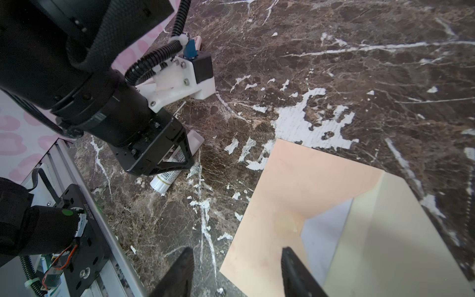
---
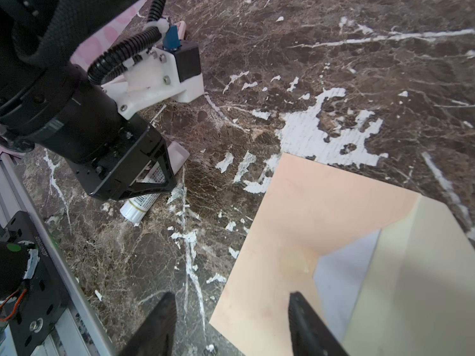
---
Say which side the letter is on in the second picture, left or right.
right
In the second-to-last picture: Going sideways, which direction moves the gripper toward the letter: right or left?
right
